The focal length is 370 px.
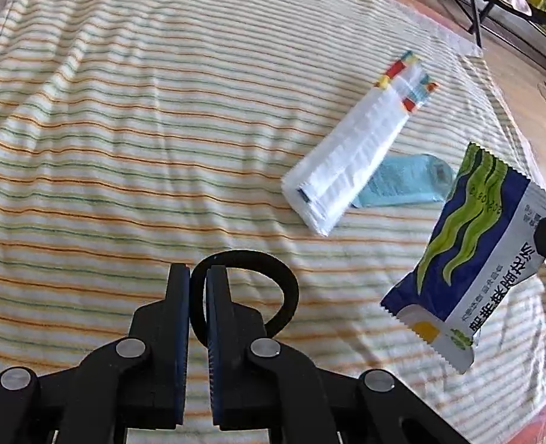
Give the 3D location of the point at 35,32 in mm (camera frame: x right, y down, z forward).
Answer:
(-158, -129, 189)

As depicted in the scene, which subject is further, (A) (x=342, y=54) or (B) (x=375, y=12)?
(B) (x=375, y=12)

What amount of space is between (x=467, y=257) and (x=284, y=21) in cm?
24.7

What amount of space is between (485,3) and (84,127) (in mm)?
1984

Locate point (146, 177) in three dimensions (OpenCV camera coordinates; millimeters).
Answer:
(-65, -23, 183)

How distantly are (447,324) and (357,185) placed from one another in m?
0.103

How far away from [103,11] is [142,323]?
0.788ft

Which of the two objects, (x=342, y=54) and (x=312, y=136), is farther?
(x=342, y=54)

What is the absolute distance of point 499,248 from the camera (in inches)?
5.83

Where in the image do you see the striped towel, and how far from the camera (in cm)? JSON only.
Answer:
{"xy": [133, 139], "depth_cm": 18.8}

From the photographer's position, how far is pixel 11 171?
0.152 metres

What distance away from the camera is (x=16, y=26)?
0.606 feet

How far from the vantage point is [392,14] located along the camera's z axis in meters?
0.392

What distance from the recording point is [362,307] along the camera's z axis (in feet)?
0.666

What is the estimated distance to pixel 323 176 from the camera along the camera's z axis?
21.4cm

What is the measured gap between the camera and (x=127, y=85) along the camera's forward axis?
0.660 feet

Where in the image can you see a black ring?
(268, 283)

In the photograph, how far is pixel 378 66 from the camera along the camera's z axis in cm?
31.8

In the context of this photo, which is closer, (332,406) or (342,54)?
(332,406)
